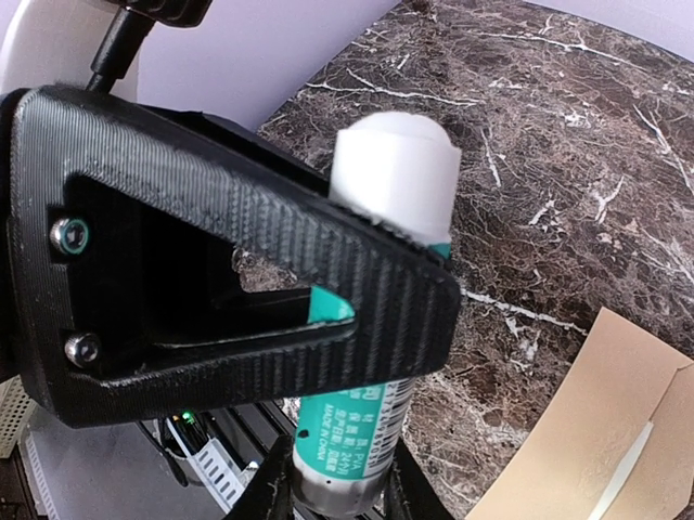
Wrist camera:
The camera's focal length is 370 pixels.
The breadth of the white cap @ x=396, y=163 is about 2 cm.
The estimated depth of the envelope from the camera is 22 cm.
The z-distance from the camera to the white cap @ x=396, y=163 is 5 cm.
